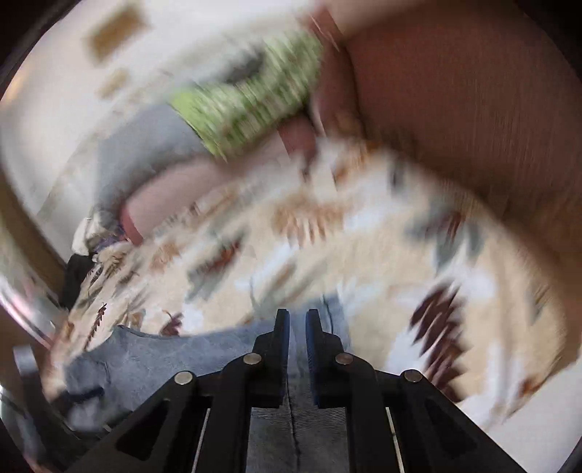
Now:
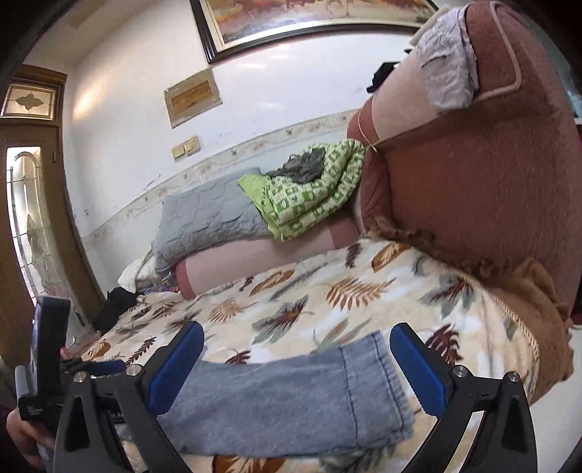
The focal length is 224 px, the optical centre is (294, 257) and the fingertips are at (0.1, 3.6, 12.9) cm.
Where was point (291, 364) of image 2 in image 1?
[218, 343]
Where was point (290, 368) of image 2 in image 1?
[215, 352]
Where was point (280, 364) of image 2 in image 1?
[207, 342]
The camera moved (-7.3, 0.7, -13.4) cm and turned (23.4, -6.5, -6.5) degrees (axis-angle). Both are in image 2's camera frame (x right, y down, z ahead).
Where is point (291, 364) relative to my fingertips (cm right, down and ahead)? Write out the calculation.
Match in image 1: (218, 343)
Lens distortion: small
With the camera's turn undone = (218, 343) rotated by (-23.4, 6.5, 6.5) degrees = (211, 457)
Disparity in y = 457 − 364 = 93 px
Pixels from centre = 457 − 257 = 200 px
Depth = (focal length × move down − pixels from centre × move ahead) / disparity = (224 × 0.7 − 200 × (-13.4)) / 93 = (156.8 − (-2680)) / 93 = 2836.8 / 93 = 30.5 cm
Right of the camera ≈ -0.5 cm
Down from the camera ≈ 16.0 cm
Offset = (right, down, depth) − fingertips = (-0.5, 16.0, 30.5) − (0.1, 3.6, 12.9) = (-0.6, 12.4, 17.6) cm
Between the fingers? no
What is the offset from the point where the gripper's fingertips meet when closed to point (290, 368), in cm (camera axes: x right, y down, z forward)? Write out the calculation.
Match in image 1: (215, 352)
Lens distortion: large, but it has little effect on this depth
With the camera's turn undone = (215, 352) rotated by (-23.4, 6.5, 6.5) degrees = (204, 471)
Disparity in y = 471 − 368 = 103 px
Pixels from centre = 471 − 257 = 214 px
Depth = (focal length × move down − pixels from centre × move ahead) / disparity = (224 × 0.7 − 214 × (-13.4)) / 103 = (156.8 − (-2867.6)) / 103 = 3024.4 / 103 = 29.4 cm
Right of the camera ≈ -0.6 cm
Down from the camera ≈ 16.1 cm
Offset = (right, down, depth) − fingertips = (-0.6, 16.1, 29.4) − (0.1, 3.6, 12.9) = (-0.7, 12.5, 16.5) cm
Between the fingers? no
